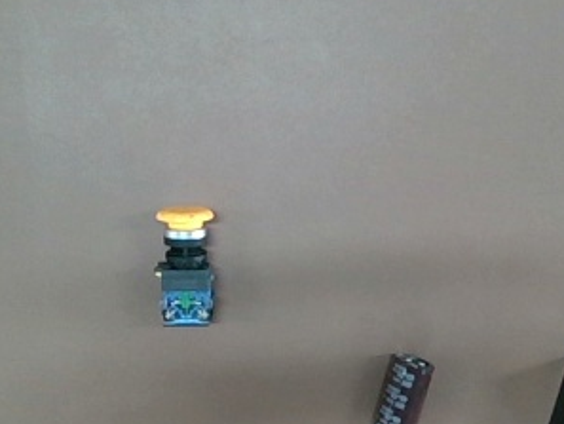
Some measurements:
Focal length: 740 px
1. depth of the point at <369, 364>
Roughly is fine.
0.54 m
2. How far away from the viewer does the point at <321, 86> sit? Roughly is fine.
0.52 m
3. Estimate how far from the lens the point at <57, 282> is. Roughly is fine.
0.52 m
